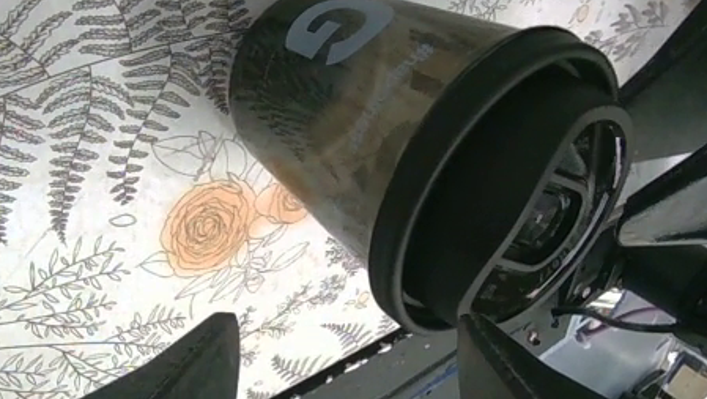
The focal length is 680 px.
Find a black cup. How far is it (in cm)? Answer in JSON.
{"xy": [429, 119], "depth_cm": 15.2}
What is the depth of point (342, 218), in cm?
18.0
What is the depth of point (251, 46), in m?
0.217
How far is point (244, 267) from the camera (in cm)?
27.7
